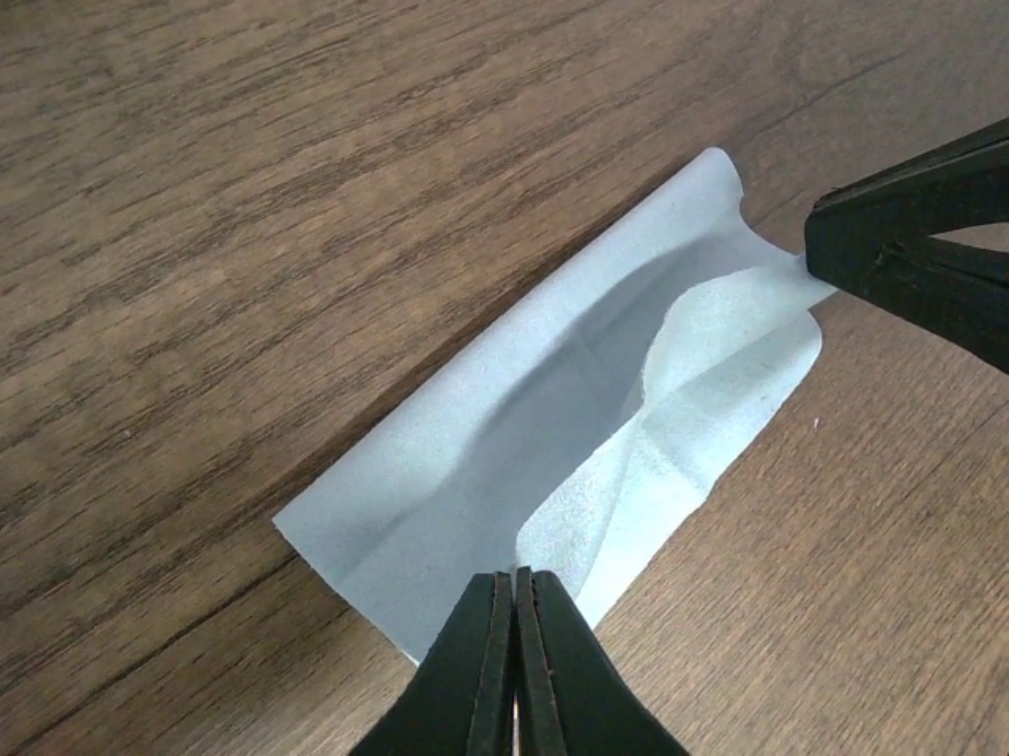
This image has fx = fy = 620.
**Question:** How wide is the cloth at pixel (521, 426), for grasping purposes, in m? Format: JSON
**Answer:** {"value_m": 0.066}

